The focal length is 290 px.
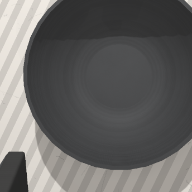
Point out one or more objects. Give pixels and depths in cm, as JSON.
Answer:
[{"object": "bowl", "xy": [120, 73], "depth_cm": 26.1}]

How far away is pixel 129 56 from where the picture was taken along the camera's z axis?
261mm

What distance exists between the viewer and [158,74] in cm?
25.7

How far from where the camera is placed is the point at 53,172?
0.27 metres

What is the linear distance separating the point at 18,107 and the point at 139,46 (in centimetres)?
12.5

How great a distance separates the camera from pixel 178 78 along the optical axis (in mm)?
245

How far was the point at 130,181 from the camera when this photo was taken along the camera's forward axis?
0.867 feet

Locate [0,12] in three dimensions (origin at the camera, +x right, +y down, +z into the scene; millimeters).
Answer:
(-92, -80, 278)

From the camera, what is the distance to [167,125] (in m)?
0.24

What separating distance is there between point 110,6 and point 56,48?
5.8 centimetres

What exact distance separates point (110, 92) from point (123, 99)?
0.042 ft

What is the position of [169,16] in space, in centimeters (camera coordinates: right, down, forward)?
(5.8, -6.3, 23.2)

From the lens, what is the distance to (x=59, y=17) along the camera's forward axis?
0.23 metres

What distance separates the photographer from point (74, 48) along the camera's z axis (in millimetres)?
259

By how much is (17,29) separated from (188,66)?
16.0 centimetres
